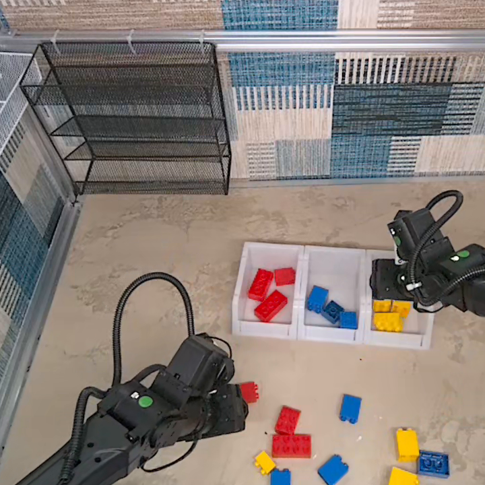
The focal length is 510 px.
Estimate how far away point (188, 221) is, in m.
1.159
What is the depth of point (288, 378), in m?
0.949
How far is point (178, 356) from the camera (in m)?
0.638
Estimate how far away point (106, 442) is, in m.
0.529
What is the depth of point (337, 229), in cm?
114.3
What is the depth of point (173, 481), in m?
0.818
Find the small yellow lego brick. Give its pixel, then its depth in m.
(265, 464), 0.819 m
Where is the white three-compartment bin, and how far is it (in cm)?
(281, 289), 102.0 cm
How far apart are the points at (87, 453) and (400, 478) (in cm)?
48.8
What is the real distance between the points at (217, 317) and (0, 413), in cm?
43.1
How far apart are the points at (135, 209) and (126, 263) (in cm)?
15.2
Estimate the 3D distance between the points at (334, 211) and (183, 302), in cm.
52.4
